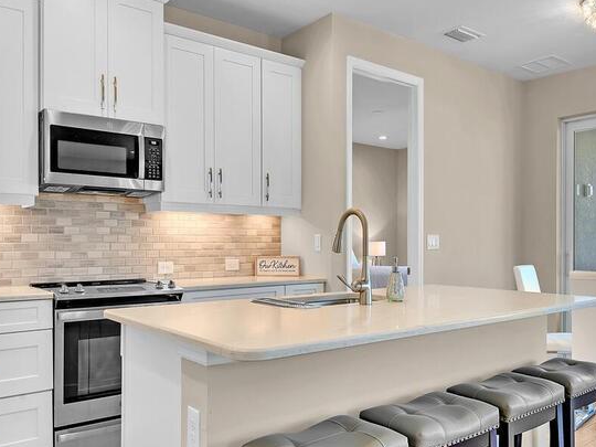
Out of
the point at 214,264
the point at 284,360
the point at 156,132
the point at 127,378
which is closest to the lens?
the point at 284,360

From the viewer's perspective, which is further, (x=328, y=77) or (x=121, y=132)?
(x=328, y=77)

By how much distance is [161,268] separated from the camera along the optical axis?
4217 millimetres

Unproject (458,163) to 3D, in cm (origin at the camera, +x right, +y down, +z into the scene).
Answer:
(149, -55, 515)

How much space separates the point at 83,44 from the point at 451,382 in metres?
2.84

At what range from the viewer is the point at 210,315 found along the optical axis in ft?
6.85

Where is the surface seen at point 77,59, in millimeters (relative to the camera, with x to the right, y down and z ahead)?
(-1299, -975, 3494)

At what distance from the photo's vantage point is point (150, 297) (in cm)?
349

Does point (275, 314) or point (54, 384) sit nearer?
point (275, 314)

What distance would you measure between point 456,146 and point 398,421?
3772mm

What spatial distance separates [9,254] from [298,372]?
249cm

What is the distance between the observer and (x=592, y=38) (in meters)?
4.58

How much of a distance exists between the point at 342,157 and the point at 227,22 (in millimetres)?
1428

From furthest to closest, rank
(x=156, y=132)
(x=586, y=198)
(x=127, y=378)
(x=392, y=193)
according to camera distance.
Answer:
(x=392, y=193) > (x=586, y=198) > (x=156, y=132) > (x=127, y=378)

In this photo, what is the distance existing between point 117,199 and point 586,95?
437 cm

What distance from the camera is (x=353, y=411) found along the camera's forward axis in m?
2.05

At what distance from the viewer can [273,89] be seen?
14.6ft

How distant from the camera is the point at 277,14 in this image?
4327 millimetres

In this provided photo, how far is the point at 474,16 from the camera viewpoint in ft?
13.8

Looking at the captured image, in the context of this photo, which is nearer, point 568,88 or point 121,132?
point 121,132

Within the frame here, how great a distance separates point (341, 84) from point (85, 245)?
215 cm

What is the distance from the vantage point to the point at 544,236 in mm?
5620

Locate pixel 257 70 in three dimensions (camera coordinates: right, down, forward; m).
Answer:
(-0.30, -1.16, 4.37)
